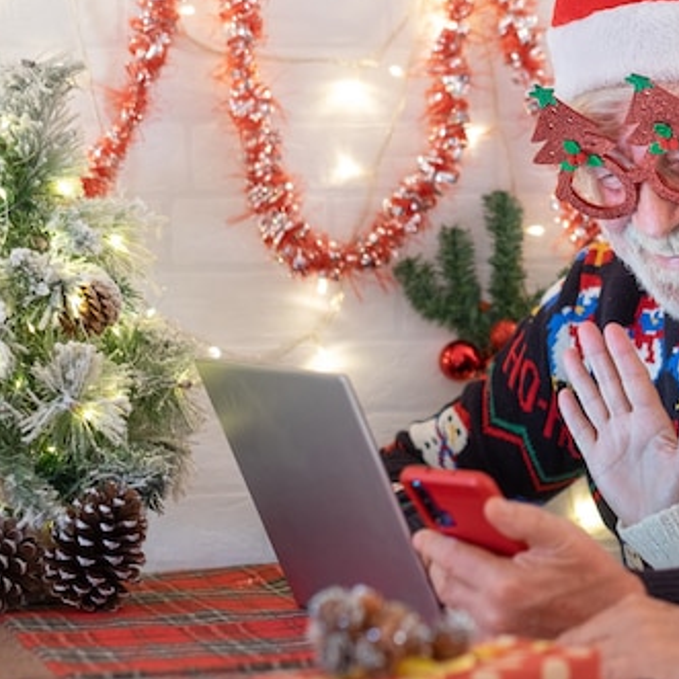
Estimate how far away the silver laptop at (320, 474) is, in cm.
159.5
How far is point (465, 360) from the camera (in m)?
2.648
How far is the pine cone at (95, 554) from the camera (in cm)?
192.8
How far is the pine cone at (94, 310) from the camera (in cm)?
209.8
